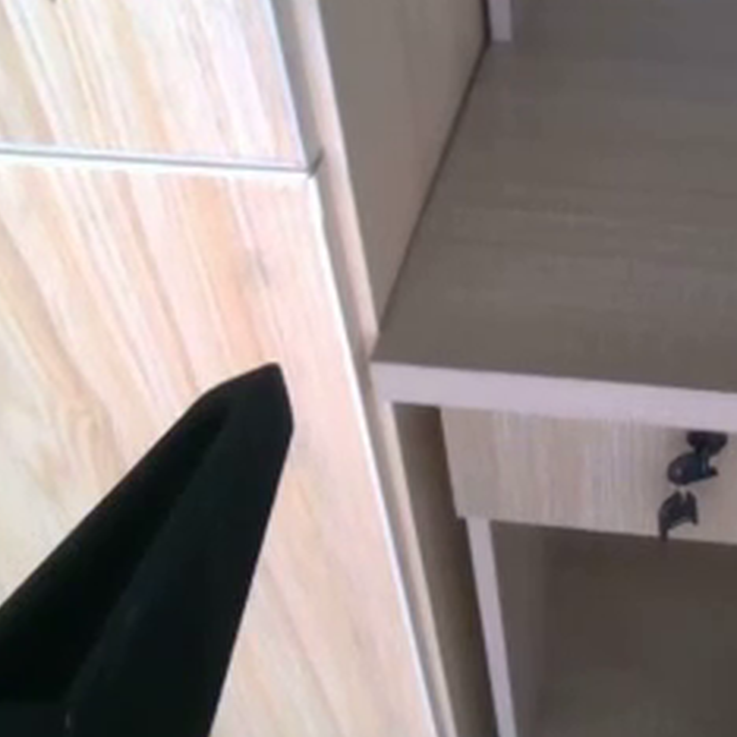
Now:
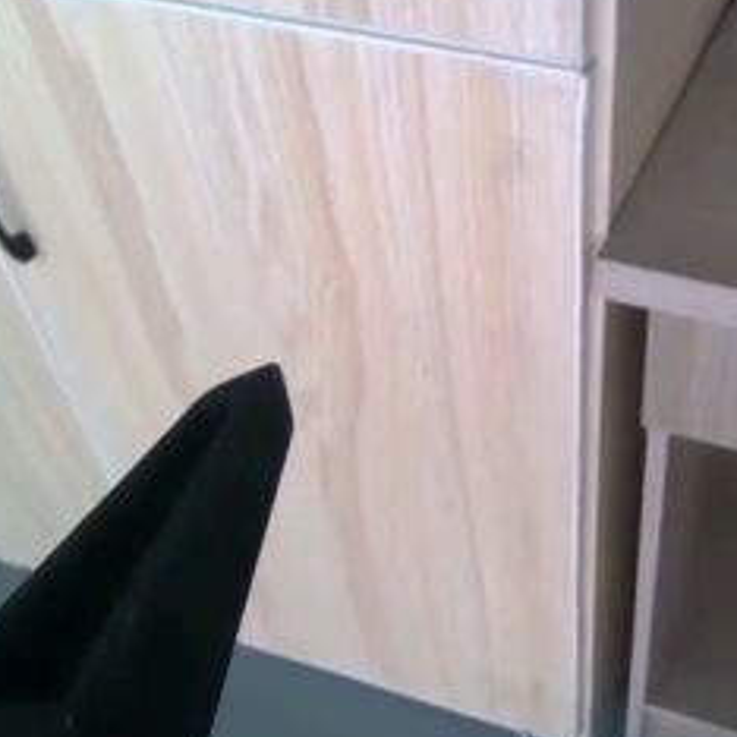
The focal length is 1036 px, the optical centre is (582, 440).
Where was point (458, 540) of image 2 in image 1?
[287, 655]
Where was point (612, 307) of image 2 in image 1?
[399, 408]
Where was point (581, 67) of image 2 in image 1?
[306, 166]
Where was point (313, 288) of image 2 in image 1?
[61, 427]
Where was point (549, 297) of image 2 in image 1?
[326, 405]
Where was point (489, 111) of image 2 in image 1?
[215, 224]
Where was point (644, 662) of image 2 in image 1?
out of view
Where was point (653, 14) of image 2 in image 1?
[388, 86]
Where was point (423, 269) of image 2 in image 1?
[181, 394]
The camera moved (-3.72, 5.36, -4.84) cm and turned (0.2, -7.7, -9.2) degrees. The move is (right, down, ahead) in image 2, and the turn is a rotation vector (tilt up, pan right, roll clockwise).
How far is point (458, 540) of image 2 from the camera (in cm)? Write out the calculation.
In image 1: (287, 655)
Lens distortion: small
With the camera's turn undone = (287, 655) rotated by (-0.2, 7.7, 9.2) degrees = (403, 615)
Shift in y = 615 − 540 = 75 px
Pixels from centre = 615 − 440 = 175 px
Depth = (focal length × move down − pixels from centre × move ahead) ÷ shift = (1036 × 5.36 − 175 × (-4.84)) ÷ 75 = (5552.96 − (-847)) ÷ 75 = 6399.96 ÷ 75 = 85.3 cm
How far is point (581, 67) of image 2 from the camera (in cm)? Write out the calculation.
In image 1: (306, 166)
Lens distortion: small
With the camera's turn undone = (306, 166) rotated by (-0.2, 7.7, 9.2) degrees = (496, 148)
Shift in x = 496 − 581 = -85 px
Pixels from centre = 496 − 582 = -86 px
Depth = (focal length × move right − pixels from centre × move ahead) ÷ shift = (1036 × (-3.72) − (-86) × (-4.84)) ÷ (-85) = (-3853.92 − 416.24) ÷ (-85) = -4270.16 ÷ (-85) = 50.2 cm
